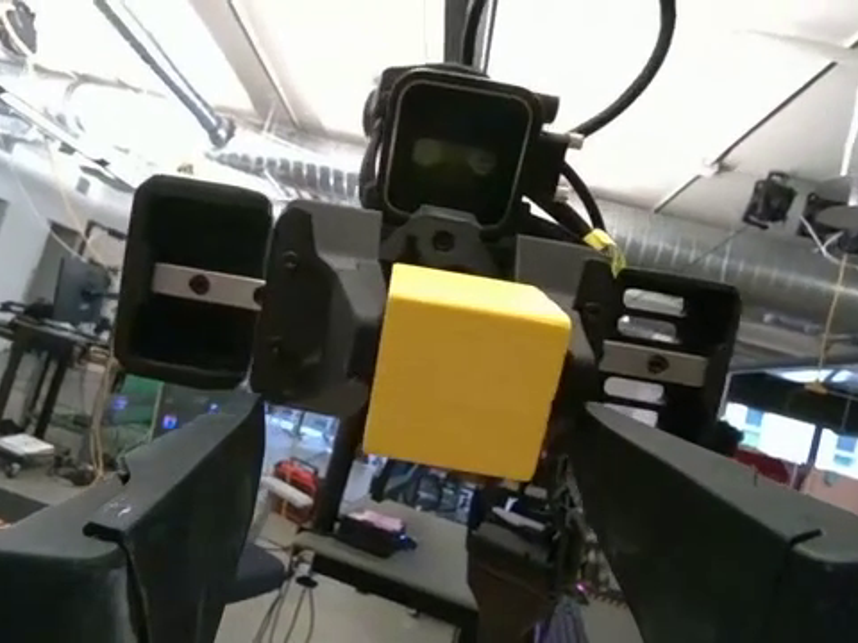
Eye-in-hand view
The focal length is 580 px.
### i need the depth for the yellow block at <478, 331>
[mm] Format: JSON
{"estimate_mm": 93}

### Am I right that the yellow block at <478, 331> is wider than 60 millimetres? Format: JSON
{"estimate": false}

